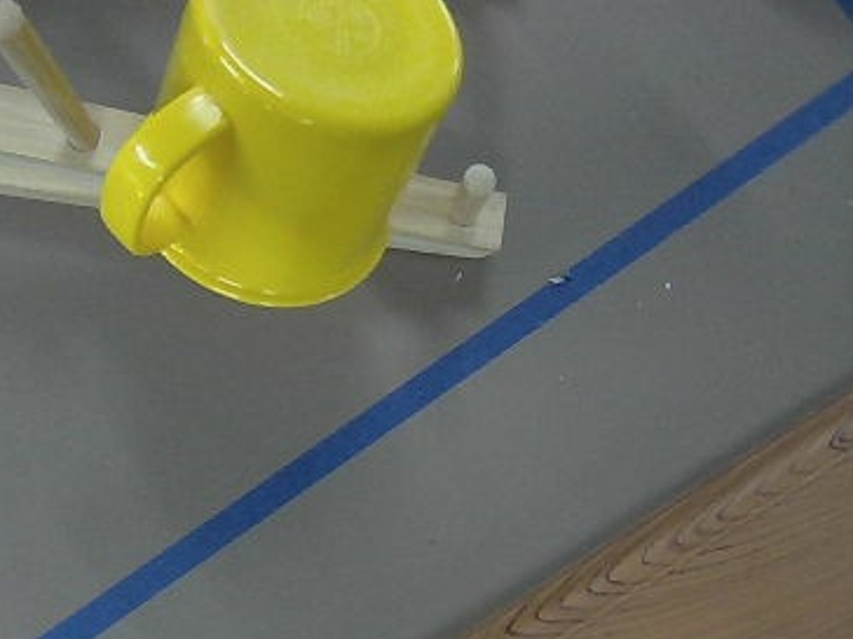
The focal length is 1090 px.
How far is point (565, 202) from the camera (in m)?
0.353
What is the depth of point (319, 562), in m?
0.344
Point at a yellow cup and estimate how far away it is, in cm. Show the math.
Pixel: (312, 76)
Opposite edges: (172, 61), (413, 170)
Size in the image = √((413 − 172)² + (170 − 61)²) = 265 px
True size ≈ 6.2 cm
Depth = focal length × true size ÷ size in the image = 1090 × 6.2 ÷ 265 = 25.5 cm
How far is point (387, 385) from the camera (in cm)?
34.8
